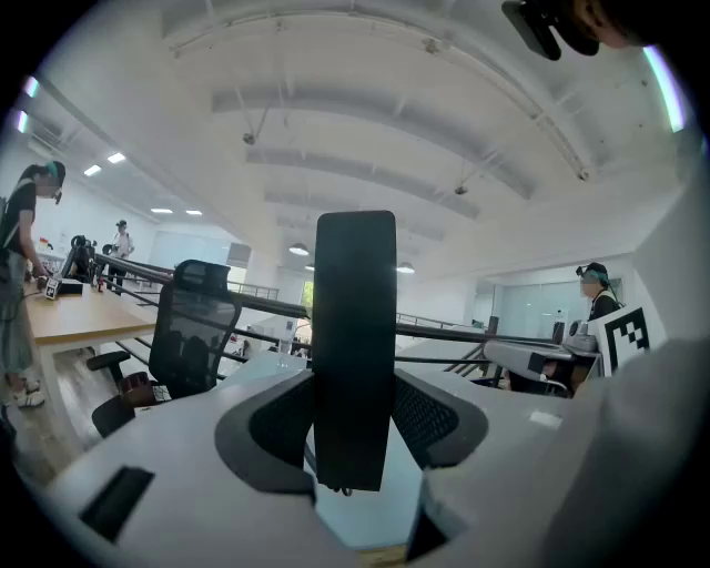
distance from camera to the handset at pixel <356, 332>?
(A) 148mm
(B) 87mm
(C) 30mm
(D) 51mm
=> (B)
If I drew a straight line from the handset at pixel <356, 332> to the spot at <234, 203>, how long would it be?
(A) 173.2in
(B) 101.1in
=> (A)
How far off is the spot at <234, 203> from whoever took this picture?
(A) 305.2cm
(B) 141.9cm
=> (A)
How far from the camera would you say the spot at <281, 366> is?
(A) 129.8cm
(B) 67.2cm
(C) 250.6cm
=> (B)
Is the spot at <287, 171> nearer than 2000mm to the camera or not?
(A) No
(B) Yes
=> (A)
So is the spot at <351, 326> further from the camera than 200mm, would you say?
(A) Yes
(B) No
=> (B)
